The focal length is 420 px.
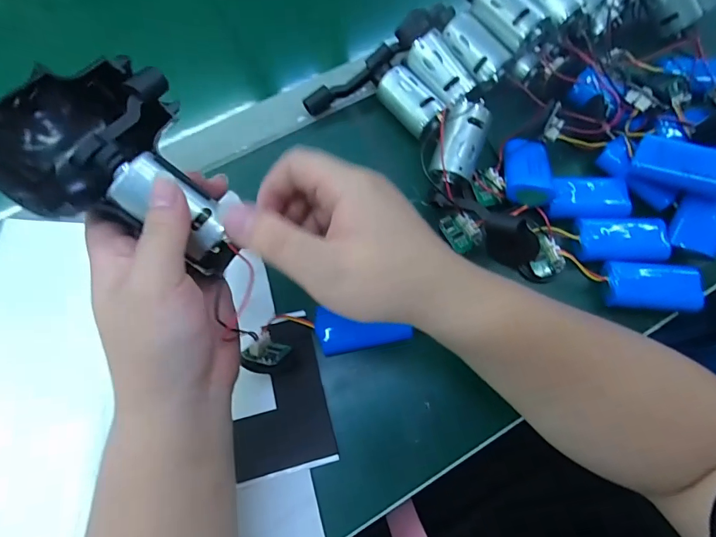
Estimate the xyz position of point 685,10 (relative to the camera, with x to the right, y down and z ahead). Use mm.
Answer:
(298, -235, 379)

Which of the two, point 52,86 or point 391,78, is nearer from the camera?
point 52,86

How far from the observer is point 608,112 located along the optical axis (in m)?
0.339

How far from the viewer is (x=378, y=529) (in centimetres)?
39.5

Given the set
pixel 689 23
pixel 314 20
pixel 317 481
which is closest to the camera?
pixel 317 481

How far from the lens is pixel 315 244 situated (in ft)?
0.647

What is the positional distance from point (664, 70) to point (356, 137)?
0.282m

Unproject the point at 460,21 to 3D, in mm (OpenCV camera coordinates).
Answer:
(85, -206, 348)

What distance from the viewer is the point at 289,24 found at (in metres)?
0.901

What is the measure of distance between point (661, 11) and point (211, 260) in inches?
17.94

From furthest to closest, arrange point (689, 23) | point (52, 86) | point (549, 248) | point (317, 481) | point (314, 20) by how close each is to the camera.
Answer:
1. point (314, 20)
2. point (689, 23)
3. point (549, 248)
4. point (317, 481)
5. point (52, 86)

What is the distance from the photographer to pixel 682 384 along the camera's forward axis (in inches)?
9.87

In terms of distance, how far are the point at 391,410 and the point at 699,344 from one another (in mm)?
667

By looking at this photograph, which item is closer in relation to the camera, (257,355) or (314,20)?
(257,355)

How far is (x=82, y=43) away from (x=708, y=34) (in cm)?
90.1

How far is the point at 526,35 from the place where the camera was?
1.090 feet

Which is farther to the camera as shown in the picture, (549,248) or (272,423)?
(549,248)

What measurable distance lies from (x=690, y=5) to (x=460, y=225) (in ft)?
1.000

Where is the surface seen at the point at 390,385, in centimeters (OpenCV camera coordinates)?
(2.4, 8.6, 30.6)

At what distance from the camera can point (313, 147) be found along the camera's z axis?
38.6cm

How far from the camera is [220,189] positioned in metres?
0.267

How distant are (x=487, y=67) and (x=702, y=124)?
0.570 ft

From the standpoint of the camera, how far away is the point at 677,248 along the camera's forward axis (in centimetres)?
31.6
